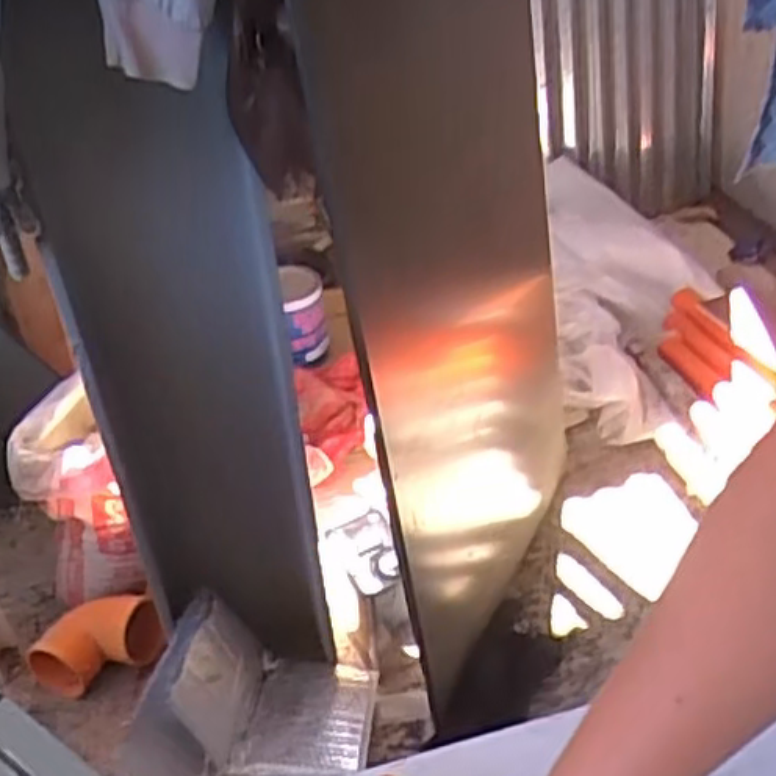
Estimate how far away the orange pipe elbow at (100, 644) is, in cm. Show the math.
Opposite edges: (32, 673), (158, 614)
True span ≈ 23.9 cm
Span in pixels = √((158 − 32)² + (673 − 614)²) = 139 px
Focal length ≈ 980 px
Distance = focal length × true span ÷ span in pixels = 980 × 23.9 ÷ 139 = 168.5 cm
